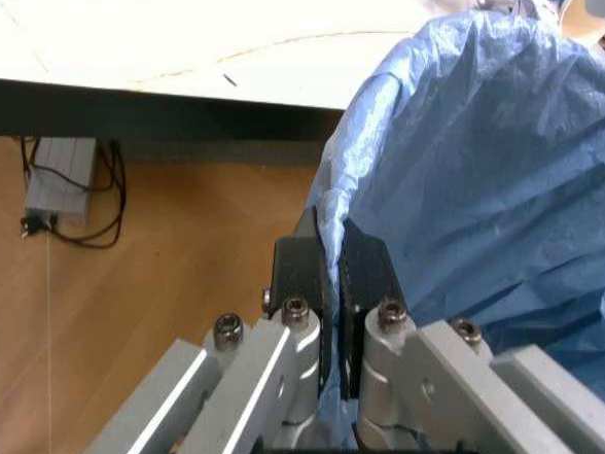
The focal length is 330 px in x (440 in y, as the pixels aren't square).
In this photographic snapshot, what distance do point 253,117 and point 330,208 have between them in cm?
14.6

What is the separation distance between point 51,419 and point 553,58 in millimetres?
923

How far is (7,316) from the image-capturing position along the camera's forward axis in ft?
2.41

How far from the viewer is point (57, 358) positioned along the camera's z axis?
2.429 feet

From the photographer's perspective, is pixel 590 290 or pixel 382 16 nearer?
pixel 590 290

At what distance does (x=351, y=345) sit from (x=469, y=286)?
6.14 inches

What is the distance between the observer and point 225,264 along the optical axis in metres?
1.01

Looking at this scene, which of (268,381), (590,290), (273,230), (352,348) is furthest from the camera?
(273,230)

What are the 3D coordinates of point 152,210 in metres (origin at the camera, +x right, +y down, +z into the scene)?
(-0.452, -0.037, 0.992)

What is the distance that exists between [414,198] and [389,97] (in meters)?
0.08

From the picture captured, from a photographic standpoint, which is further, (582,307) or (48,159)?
(48,159)

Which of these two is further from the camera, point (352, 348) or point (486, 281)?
point (486, 281)

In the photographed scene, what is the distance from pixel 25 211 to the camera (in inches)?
32.33

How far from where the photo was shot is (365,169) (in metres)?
0.13

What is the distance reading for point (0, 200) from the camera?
0.83 m

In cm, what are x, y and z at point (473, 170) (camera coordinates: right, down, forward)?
(9.8, -2.4, 19.2)

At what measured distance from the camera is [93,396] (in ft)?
2.42

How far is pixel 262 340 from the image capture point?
0.08m

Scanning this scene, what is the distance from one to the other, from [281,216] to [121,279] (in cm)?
52.9

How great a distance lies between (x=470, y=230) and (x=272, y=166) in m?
1.10

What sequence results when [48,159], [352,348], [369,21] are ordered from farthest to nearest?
[48,159] → [369,21] → [352,348]

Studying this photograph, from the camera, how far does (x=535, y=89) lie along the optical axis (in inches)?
6.55

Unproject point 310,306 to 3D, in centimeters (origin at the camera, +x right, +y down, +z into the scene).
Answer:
(0.2, 1.6, 9.2)
